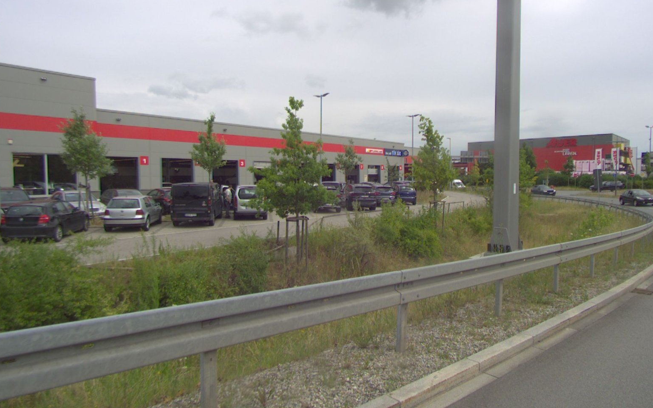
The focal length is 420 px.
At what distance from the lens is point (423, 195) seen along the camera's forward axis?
121 ft

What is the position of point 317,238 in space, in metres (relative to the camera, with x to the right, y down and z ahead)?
(-0.33, 1.26, 16.18)

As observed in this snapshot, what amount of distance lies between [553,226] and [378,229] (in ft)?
64.9

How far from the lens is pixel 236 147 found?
4215cm

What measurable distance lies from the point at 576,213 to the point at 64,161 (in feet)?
118

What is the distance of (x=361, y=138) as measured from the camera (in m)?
57.2

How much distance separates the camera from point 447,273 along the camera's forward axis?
1742cm

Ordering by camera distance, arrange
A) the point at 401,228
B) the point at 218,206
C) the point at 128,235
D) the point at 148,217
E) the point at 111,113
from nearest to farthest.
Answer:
1. the point at 128,235
2. the point at 148,217
3. the point at 401,228
4. the point at 218,206
5. the point at 111,113

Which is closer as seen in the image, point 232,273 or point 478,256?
point 478,256

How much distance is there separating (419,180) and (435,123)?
307 cm

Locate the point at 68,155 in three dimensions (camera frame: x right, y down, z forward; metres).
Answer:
(-11.87, -2.17, 19.57)

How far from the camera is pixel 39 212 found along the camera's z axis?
47.5 feet

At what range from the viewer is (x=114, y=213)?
679 inches

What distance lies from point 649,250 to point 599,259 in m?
3.85

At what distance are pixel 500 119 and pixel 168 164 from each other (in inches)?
1513

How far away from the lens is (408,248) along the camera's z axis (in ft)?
60.7

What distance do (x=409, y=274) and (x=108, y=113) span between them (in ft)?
91.6

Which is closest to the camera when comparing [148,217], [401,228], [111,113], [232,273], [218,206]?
[232,273]

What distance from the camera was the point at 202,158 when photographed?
78.9ft

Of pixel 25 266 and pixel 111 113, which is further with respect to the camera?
pixel 111 113

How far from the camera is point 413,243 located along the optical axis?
18684 mm

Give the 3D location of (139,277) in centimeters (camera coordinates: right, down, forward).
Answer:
(-458, 172, 1039)

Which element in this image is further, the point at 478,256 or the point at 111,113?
the point at 111,113
